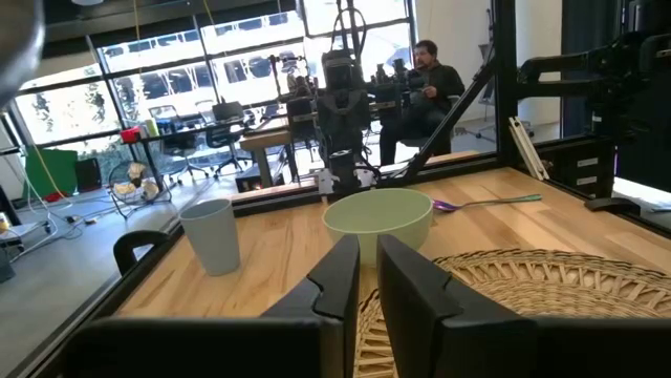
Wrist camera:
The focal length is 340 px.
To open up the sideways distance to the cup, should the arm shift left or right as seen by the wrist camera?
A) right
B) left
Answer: A)
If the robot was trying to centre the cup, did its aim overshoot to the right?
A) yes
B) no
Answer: A)
